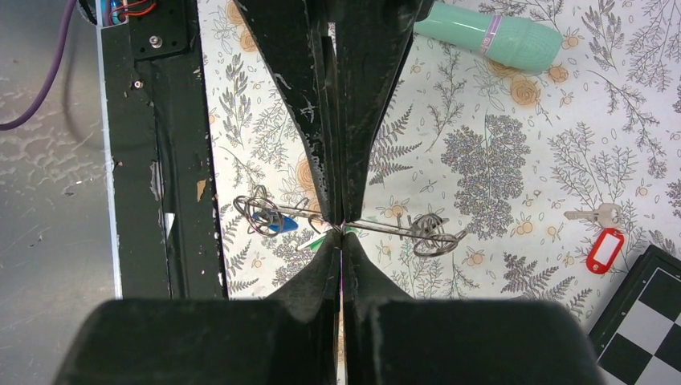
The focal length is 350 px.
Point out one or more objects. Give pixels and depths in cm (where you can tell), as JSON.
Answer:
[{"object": "blue-tagged key", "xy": [287, 225], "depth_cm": 38.0}, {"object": "red-tagged key", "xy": [604, 250], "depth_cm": 34.2}, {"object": "green tag", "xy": [320, 241]}, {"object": "keyring", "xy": [385, 227]}]

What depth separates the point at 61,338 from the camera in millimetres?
397

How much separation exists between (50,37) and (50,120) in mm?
107

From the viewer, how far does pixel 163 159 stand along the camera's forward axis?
0.400m

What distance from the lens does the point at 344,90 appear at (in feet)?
0.312

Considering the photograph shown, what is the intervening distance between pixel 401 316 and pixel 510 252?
1.192ft

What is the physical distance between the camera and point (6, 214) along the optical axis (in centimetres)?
41.7

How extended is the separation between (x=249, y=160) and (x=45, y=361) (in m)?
0.332

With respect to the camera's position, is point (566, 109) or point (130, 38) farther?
point (130, 38)

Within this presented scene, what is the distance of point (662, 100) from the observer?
34.9cm

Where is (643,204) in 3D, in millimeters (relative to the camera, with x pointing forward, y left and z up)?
(343, -300, -8)

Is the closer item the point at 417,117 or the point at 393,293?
the point at 393,293

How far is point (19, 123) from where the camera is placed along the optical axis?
373 mm

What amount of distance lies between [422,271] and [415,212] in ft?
0.201

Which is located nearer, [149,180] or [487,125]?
[487,125]

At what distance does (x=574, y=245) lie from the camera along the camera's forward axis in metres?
0.347

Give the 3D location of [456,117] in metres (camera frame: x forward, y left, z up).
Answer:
(0.370, -0.120, 0.084)

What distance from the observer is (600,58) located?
0.359 metres
